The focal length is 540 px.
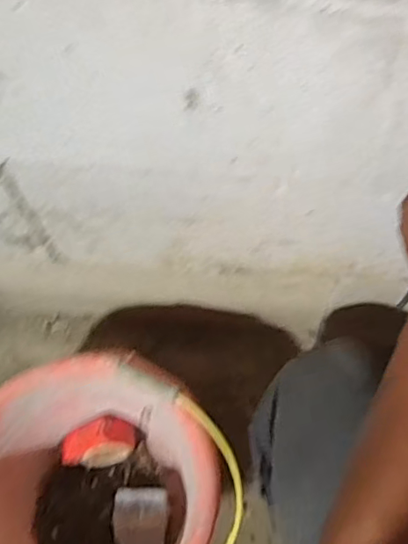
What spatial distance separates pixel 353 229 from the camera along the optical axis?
0.56 metres

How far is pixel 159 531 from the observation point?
724 mm

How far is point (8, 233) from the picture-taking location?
0.65 metres

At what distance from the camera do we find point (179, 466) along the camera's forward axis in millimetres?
775

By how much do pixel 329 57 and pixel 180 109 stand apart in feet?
0.42

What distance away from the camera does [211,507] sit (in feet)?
1.93

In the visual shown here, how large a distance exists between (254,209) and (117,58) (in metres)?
0.22

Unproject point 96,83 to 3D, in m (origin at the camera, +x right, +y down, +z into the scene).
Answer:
(-0.082, -0.146, 0.414)

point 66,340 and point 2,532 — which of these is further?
point 66,340

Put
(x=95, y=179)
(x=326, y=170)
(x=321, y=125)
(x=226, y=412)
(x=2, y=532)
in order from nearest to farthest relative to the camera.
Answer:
(x=321, y=125), (x=326, y=170), (x=95, y=179), (x=2, y=532), (x=226, y=412)

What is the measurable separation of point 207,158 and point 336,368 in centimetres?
26.3

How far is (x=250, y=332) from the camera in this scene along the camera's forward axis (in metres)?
0.85

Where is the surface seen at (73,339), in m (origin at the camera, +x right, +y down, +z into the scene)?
(-0.201, 0.102, 0.905)

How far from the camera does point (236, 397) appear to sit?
832mm

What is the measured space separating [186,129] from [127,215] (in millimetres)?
178

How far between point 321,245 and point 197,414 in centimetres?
22.6

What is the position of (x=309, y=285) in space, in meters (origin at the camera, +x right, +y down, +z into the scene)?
(0.136, 0.016, 0.686)

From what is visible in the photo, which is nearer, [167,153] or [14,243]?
[167,153]

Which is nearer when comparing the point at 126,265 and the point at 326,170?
the point at 326,170

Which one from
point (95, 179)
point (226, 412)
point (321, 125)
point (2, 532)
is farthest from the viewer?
point (226, 412)

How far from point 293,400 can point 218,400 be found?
248mm

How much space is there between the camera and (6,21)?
374mm

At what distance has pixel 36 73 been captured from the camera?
41.7 cm
